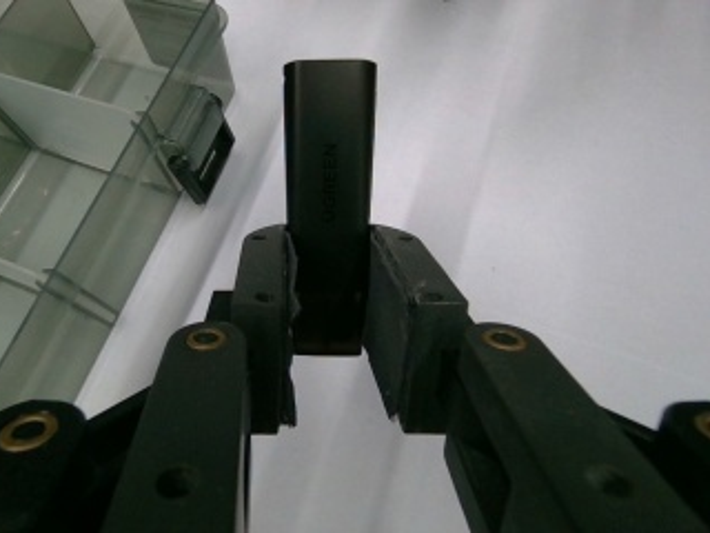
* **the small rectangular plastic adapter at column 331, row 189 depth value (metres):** 0.089
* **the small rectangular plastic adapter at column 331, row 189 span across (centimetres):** 1.5
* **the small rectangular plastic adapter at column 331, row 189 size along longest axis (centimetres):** 5.5
